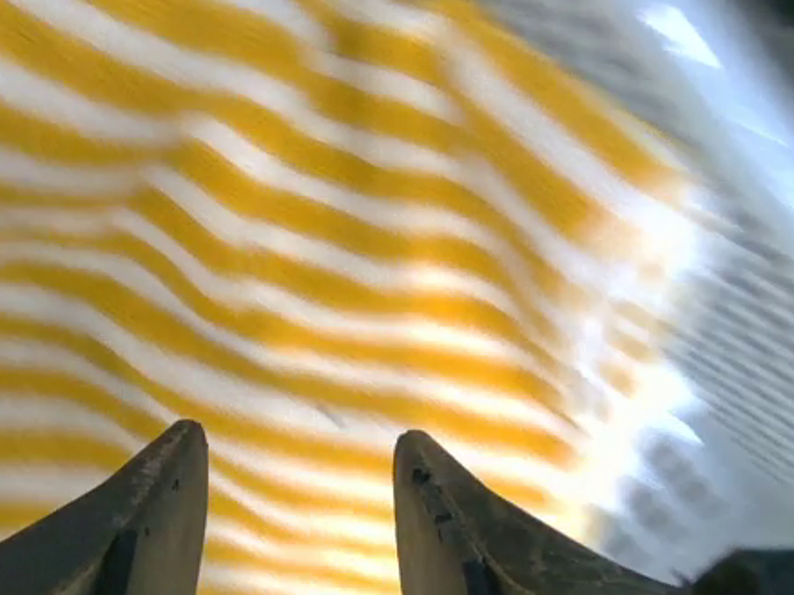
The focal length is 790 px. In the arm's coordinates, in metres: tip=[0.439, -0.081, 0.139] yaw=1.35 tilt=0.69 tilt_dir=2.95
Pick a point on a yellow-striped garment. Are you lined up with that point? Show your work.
Yellow-striped garment: pixel (178, 178)
Going straight down, the gripper lands at: (307, 364)
Offset right in the picture ≈ -0.033 m
Offset up in the picture ≈ 0.050 m
Picture right, in the arm's axes = (cos(yaw), sin(yaw)) = (cos(1.35), sin(1.35)) = (0.219, 0.976)
Picture up, in the arm's axes = (-sin(yaw), cos(yaw)) = (-0.976, 0.219)
Move = offset right × picture right + offset up × picture up = -0.033 × (0.219, 0.976) + 0.050 × (-0.976, 0.219) = (-0.056, -0.021) m
Goal = tip + move = (0.439, -0.081) + (-0.056, -0.021) = (0.383, -0.102) m
Distance to move = √((-0.056)² + (-0.021)²) = 0.060 m
Lined up (within 0.02 m)? 0.060 ≥ 0.02, so no
